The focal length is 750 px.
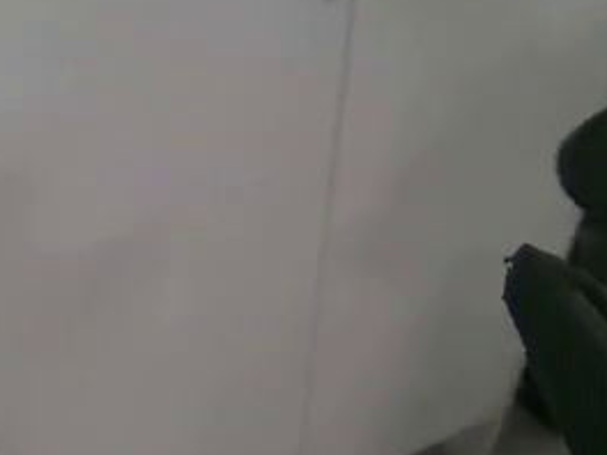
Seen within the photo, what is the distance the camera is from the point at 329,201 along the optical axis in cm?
38.2

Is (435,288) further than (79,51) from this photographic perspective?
Yes

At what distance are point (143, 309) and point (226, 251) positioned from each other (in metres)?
0.048

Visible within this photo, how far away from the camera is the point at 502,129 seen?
443mm

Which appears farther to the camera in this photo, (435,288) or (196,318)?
(435,288)

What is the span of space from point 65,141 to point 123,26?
0.046 m

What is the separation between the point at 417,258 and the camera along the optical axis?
45.3 centimetres

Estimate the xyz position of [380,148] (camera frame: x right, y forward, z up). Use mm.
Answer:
(34, 387, 39)

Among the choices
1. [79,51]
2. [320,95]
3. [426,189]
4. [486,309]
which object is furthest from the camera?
[486,309]

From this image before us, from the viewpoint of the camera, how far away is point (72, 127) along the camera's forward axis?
0.894 feet

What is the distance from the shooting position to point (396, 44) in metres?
0.360

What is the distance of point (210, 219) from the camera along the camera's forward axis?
339 millimetres

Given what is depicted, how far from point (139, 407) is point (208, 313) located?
6.2 cm

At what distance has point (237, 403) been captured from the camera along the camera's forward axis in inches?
16.66

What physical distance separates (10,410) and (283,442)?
206 mm

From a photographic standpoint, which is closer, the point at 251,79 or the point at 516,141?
the point at 251,79

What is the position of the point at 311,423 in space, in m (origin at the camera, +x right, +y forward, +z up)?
(0.003, 0.484, -0.126)

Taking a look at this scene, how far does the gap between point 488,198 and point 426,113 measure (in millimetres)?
92

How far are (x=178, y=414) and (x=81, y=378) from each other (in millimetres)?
77

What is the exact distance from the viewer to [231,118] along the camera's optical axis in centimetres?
31.9

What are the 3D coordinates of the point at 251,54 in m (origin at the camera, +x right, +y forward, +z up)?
(-0.023, 0.310, 0.070)

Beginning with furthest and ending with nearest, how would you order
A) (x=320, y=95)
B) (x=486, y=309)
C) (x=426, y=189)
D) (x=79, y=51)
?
(x=486, y=309) → (x=426, y=189) → (x=320, y=95) → (x=79, y=51)

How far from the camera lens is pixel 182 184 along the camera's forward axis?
1.045 ft
